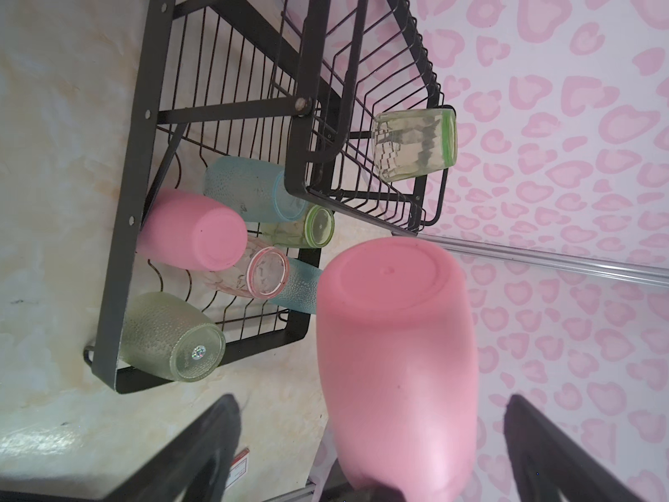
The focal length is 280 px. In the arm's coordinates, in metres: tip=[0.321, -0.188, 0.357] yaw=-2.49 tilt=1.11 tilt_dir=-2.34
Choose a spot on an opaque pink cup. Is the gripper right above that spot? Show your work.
Opaque pink cup: at (194, 236)
Spot straight below the gripper: (15, 251)
Offset right in the picture ≈ 0.079 m
Offset up in the picture ≈ 0.009 m
Picture right, in the arm's axes = (cos(yaw), sin(yaw)) = (cos(-2.49), sin(-2.49)) = (-0.795, -0.606)
Picture up, in the arm's axes = (-sin(yaw), cos(yaw)) = (0.606, -0.795)
Move = offset right × picture right + offset up × picture up = 0.079 × (-0.795, -0.606) + 0.009 × (0.606, -0.795) = (-0.057, -0.055) m
New position = tip + move = (0.321, -0.188) + (-0.057, -0.055) = (0.264, -0.243) m
Length of the move = √((-0.057)² + (-0.055)²) = 0.079 m
Lined up (within 0.02 m)? 0.079 ≥ 0.02, so no
